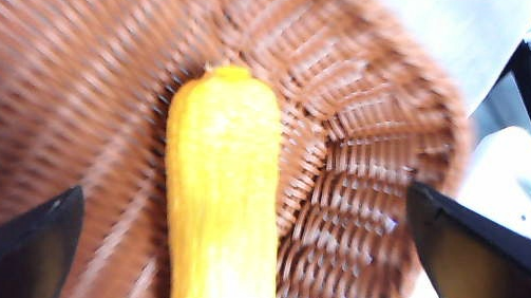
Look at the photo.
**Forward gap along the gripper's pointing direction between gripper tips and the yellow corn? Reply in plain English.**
5.1 centimetres ahead.

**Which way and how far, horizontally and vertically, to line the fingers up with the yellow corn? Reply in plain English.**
Approximately 0.9 centimetres left and 3.6 centimetres down.

